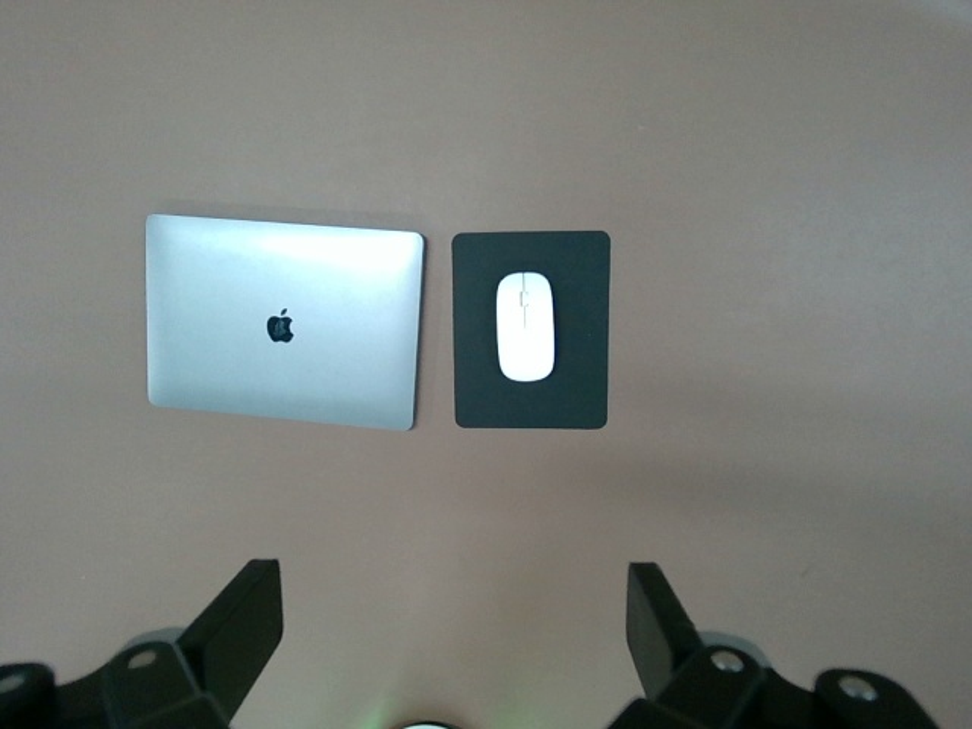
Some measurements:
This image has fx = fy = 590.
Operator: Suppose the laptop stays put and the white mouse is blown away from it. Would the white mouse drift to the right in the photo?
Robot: Yes
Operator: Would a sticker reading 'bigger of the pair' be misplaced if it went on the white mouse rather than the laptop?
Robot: Yes
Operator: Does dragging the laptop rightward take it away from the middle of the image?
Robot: No
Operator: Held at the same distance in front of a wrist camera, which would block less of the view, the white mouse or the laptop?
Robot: The white mouse
